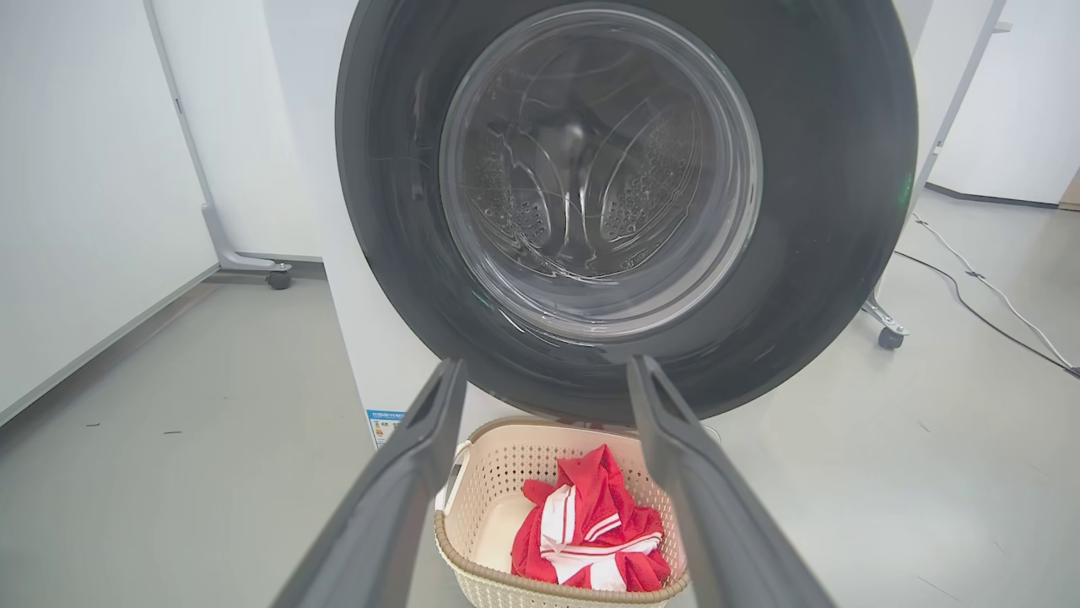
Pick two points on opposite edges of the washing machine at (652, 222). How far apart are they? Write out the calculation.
True span: about 52.5 cm
Edge pixels: (316, 222), (902, 222)
Span in pixels = 902 - 316 = 586 px
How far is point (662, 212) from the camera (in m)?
0.441
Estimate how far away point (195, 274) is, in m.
1.015
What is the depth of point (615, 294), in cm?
47.7
